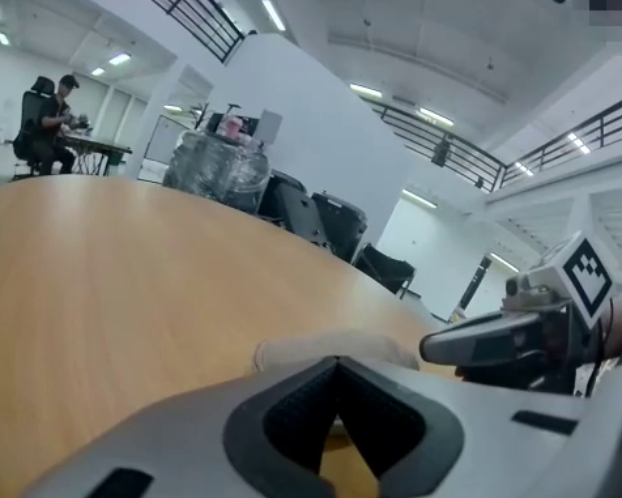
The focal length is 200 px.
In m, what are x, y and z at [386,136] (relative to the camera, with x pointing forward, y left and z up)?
(2.263, -0.943, 1.473)

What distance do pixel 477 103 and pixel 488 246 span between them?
155.06 inches

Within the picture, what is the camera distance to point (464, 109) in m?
4.016

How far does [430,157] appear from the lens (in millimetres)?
3468

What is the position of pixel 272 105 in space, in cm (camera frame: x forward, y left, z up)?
(254.7, 59.7, 209.7)

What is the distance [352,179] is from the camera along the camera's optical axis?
241.1cm

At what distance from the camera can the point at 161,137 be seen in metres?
3.045

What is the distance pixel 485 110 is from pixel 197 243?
22.923ft

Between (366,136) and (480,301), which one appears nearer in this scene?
(366,136)

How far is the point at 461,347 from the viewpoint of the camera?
0.127 meters

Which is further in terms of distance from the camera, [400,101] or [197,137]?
[400,101]

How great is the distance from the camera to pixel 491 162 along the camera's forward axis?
10.192 feet

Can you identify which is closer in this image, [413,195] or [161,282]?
[161,282]

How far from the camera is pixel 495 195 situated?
103.73 inches

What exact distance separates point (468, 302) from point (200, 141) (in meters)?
6.719

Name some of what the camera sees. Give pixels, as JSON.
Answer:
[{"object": "case", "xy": [332, 345]}]

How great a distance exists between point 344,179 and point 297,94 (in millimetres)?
1479

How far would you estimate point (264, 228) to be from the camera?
0.720 meters
